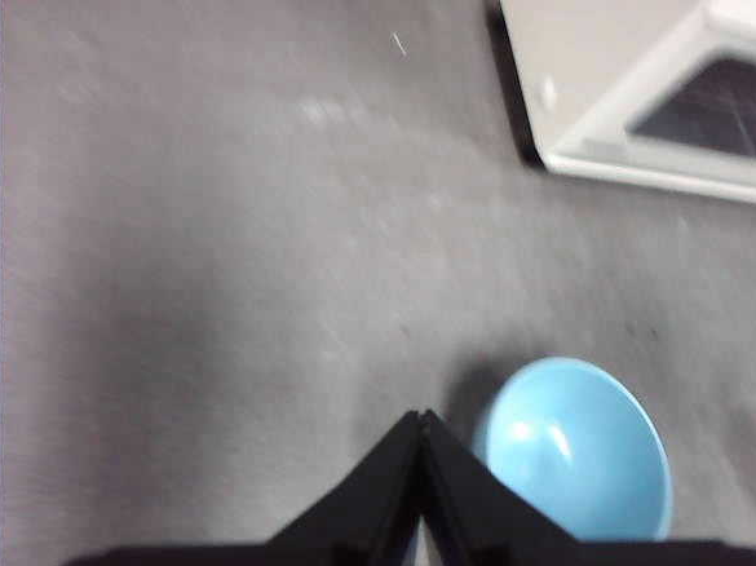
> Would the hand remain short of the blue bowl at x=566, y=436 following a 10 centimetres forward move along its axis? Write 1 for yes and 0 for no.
1
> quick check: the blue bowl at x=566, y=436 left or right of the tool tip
right
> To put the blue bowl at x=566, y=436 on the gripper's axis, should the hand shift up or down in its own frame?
down
